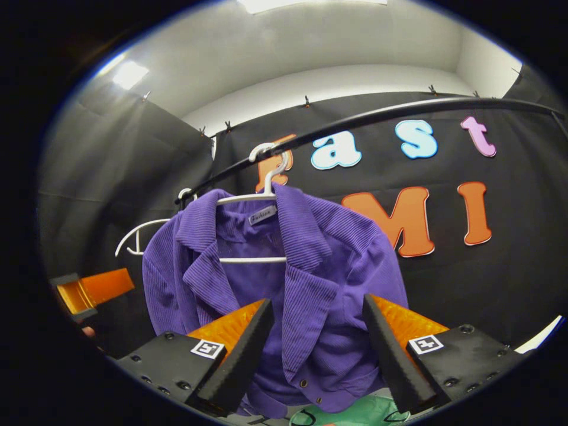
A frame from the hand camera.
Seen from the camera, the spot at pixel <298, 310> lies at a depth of 21 cm.
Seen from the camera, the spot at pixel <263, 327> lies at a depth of 12 cm.
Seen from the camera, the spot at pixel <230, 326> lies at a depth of 10 cm.
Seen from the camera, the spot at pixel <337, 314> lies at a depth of 24 cm.
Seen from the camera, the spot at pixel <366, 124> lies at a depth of 21 cm.
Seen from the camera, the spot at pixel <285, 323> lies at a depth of 22 cm.
